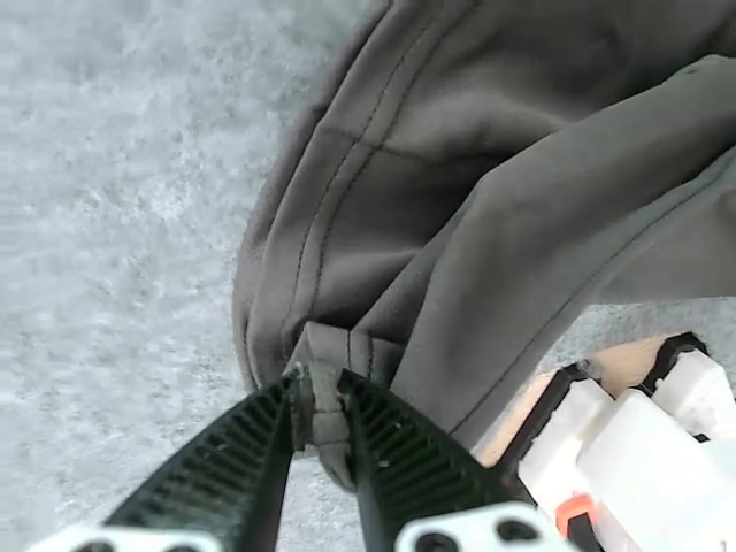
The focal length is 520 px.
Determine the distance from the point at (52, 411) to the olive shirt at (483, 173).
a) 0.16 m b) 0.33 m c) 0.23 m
a
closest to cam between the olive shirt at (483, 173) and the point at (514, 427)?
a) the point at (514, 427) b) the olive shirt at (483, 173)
b
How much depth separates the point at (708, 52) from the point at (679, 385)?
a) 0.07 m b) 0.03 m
a
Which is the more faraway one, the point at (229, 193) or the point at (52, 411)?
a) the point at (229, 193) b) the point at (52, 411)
b
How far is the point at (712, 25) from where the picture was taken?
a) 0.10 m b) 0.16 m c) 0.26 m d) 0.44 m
b
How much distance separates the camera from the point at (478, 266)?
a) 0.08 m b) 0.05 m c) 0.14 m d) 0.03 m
c
